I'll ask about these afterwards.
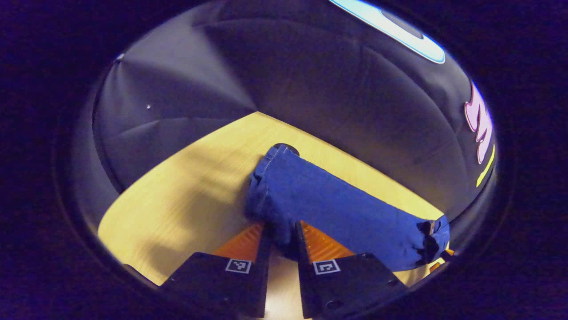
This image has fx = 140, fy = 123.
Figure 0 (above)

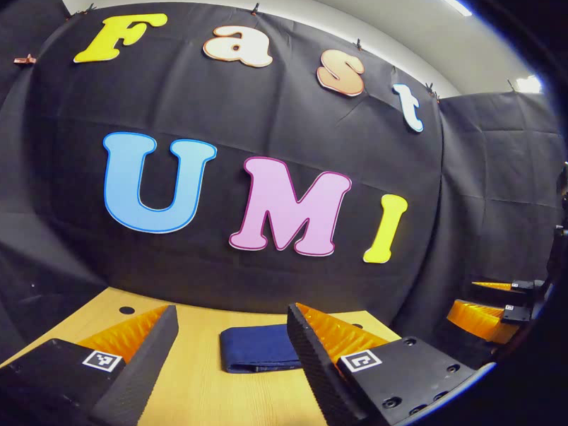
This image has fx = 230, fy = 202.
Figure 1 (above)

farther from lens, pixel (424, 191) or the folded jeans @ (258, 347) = pixel (424, 191)
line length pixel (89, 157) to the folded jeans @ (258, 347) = 846 mm
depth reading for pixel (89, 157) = 476 mm
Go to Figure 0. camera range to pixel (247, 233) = 106 mm
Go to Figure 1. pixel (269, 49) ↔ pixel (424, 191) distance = 942 mm
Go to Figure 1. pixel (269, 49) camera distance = 637 mm
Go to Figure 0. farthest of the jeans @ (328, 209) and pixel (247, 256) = the jeans @ (328, 209)
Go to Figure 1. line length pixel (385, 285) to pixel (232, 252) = 722 mm
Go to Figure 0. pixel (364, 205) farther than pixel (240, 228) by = 62 mm
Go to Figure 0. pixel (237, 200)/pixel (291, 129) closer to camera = pixel (237, 200)
